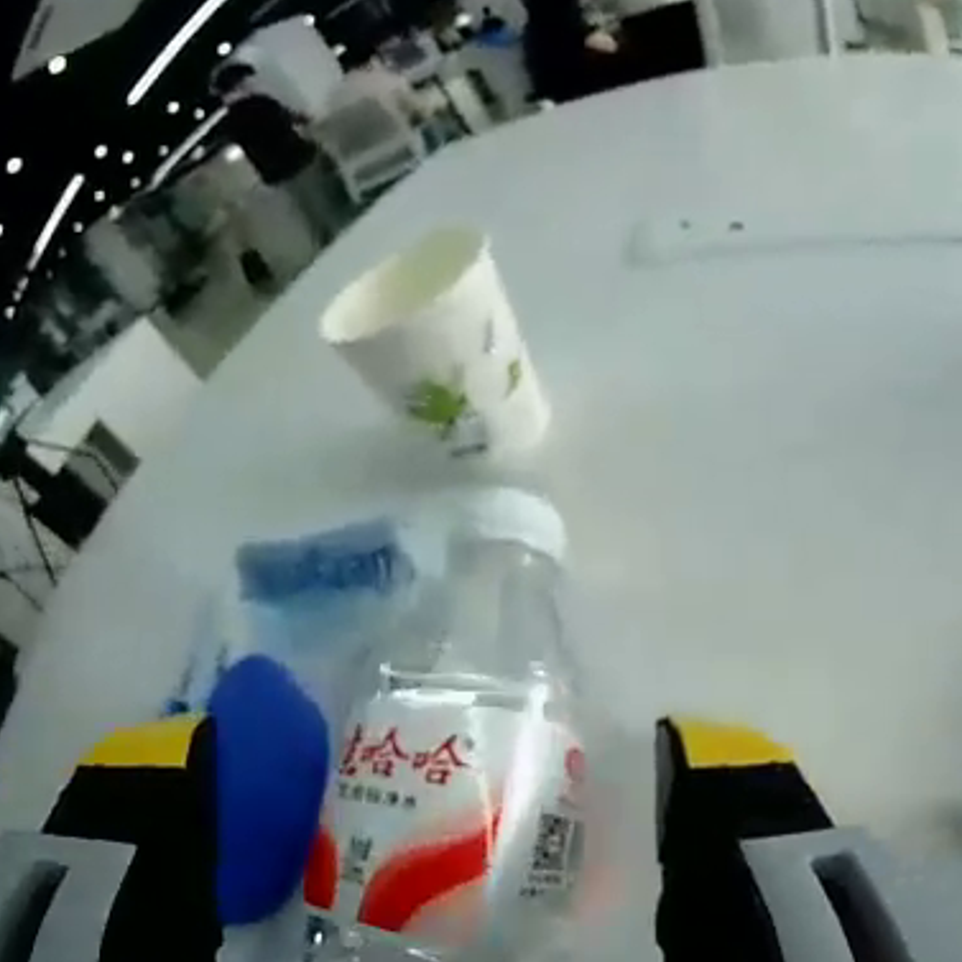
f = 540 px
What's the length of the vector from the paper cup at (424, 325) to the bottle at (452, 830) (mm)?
138

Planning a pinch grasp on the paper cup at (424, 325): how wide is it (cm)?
5.6

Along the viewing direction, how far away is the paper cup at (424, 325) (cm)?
16.3

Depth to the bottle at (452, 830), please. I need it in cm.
7.9

